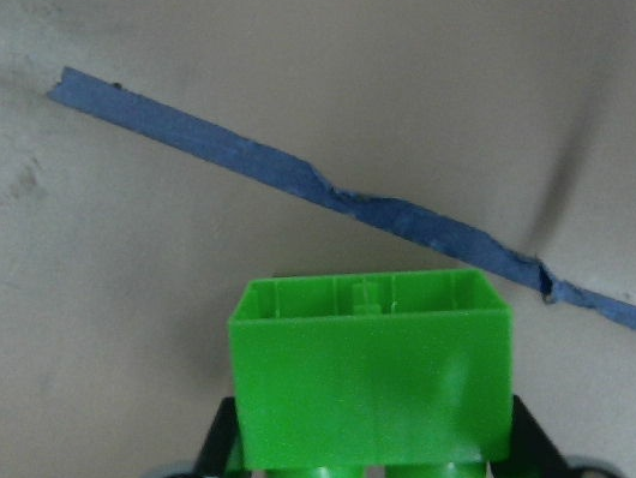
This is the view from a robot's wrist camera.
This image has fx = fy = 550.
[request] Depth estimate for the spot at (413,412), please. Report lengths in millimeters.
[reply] 128 mm from the camera.
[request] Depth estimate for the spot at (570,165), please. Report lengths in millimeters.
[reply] 149 mm from the camera.
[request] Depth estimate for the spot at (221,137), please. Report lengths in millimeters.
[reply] 153 mm from the camera.
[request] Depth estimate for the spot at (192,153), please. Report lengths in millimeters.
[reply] 155 mm from the camera.
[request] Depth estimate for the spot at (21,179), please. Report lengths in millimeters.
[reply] 159 mm from the camera.
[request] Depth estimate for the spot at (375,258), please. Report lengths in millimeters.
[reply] 158 mm from the camera.
